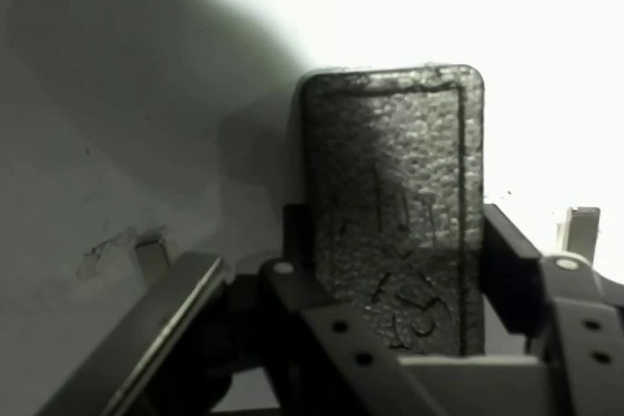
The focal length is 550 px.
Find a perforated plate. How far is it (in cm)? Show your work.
Pixel: (390, 120)
Edge pixels: (312, 210), (482, 210)
Size in pixels = 482 − 312 = 170 px
Actual size ≈ 4.6 cm
Distance from the camera = focal length × actual size ÷ size in pixels = 550 × 4.6 ÷ 170 = 14.9 cm
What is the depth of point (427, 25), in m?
0.178
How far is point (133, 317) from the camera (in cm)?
10.3
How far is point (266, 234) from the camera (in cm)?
19.0
